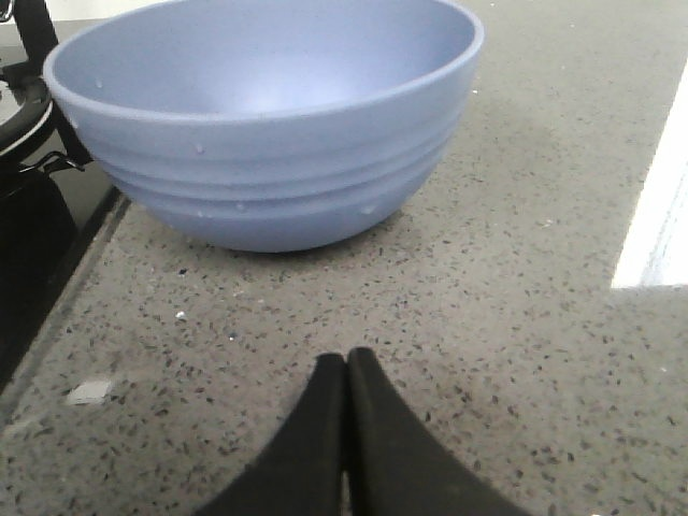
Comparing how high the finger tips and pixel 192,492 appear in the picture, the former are higher.
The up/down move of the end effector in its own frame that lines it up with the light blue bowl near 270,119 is 5.5 cm up.
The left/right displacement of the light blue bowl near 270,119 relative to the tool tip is 1.9 cm left.
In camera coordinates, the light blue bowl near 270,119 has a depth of 12.9 cm.
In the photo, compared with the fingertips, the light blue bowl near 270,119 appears higher.
